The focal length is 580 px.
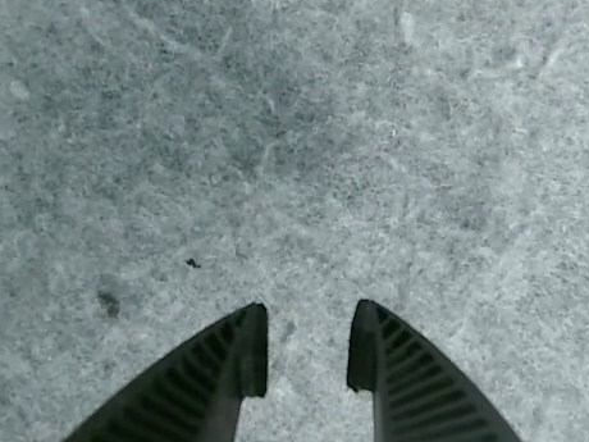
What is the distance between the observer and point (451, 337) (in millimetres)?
185

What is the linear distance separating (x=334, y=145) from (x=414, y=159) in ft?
0.086

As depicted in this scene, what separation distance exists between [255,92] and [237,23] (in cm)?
2.3

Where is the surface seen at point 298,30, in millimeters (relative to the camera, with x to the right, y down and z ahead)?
(1, -62, 187)

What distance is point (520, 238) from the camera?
0.187m

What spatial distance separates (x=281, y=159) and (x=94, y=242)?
6.2cm

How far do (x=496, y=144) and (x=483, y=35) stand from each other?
3.7 cm

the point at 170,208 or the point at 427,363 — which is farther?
the point at 170,208

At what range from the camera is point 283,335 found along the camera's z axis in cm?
18.1

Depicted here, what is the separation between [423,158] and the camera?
0.613 feet

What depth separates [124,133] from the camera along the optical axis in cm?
18.1

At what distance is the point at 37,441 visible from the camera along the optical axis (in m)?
0.175

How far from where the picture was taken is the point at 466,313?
185mm

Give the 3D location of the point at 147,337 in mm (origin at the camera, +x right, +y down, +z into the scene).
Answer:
(-44, 35, 178)

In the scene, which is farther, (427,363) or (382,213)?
(382,213)

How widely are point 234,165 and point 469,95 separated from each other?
0.080 meters

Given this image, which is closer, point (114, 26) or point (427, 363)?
point (427, 363)

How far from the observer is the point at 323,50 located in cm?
18.7

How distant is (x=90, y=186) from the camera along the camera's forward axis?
0.587ft

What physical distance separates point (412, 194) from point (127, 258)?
0.299 ft

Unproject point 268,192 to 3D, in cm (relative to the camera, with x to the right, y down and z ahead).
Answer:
(-0.8, -0.9, 18.3)
